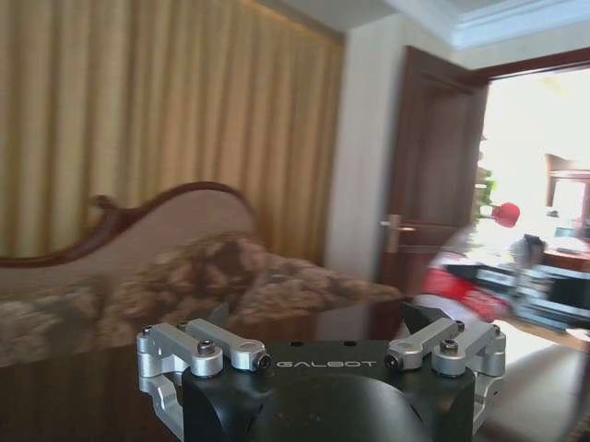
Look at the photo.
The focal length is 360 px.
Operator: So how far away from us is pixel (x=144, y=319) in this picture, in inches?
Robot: I'd estimate 54.1 in.
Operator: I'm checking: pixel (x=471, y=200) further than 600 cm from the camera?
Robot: no
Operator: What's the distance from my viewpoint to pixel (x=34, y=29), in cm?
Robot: It's 174.1 cm away.
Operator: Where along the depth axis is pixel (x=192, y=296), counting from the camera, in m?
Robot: 1.508 m, roughly.
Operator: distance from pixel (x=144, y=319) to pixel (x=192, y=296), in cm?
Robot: About 20.7 cm.
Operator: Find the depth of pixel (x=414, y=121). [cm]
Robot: It's 221.8 cm away.
